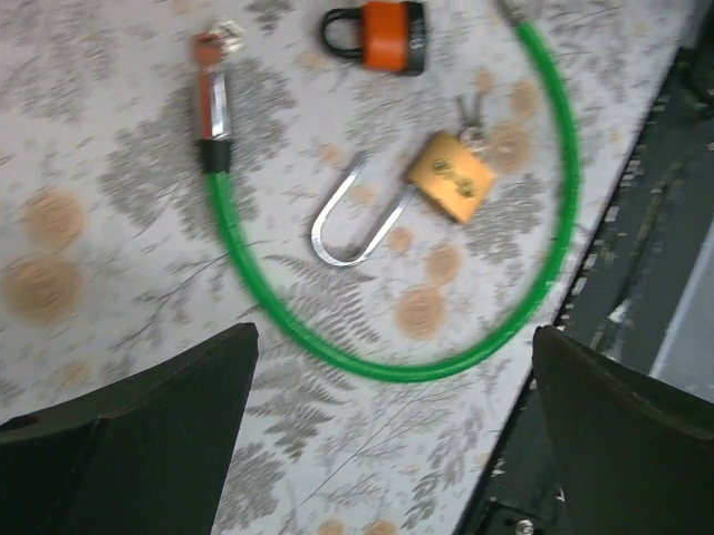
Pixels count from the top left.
(1) Toward the brass padlock at (453, 177) in the image: is the orange padlock at (407, 32) moved up or down?
Solution: Down
(2) Looking at this photo, which direction (right or left) should the gripper shift to avoid the brass padlock at (453, 177)?
Solution: Left
